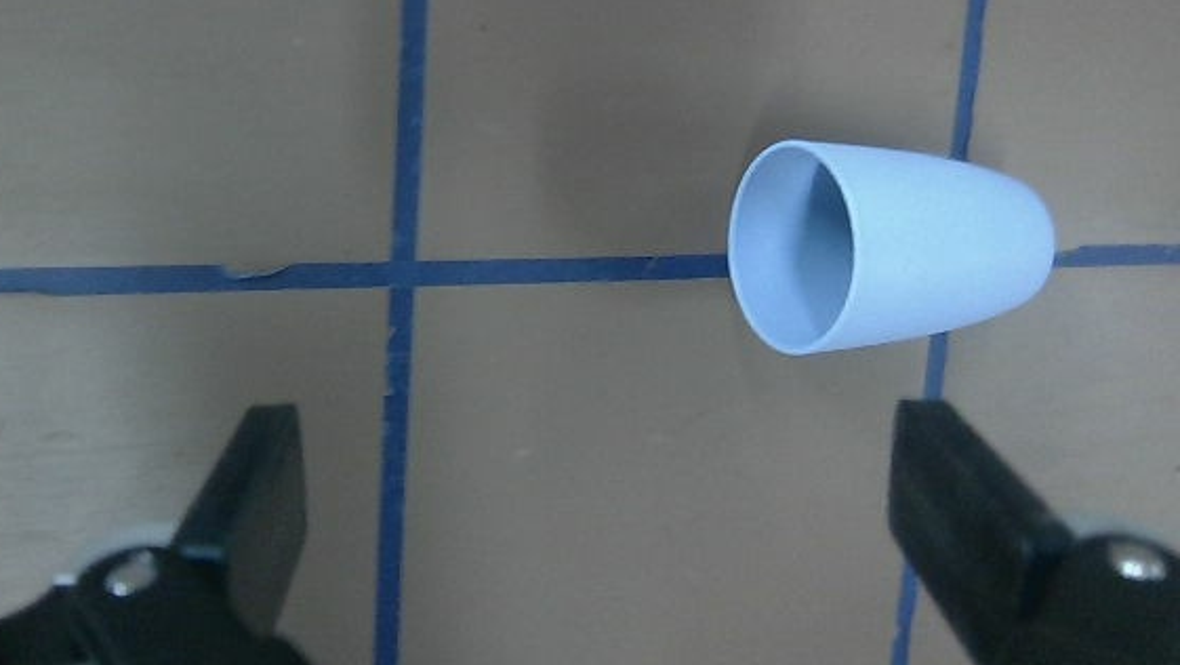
Q: Planning a pinch grasp on the cup: how wide is it?
[A] 68 mm [B] 100 mm
A: A
Q: Next: overall length of the cup.
[A] 122 mm [B] 78 mm
A: A
Q: Tell me the distance between the camera and the cup.
[A] 622 mm [B] 329 mm
A: B
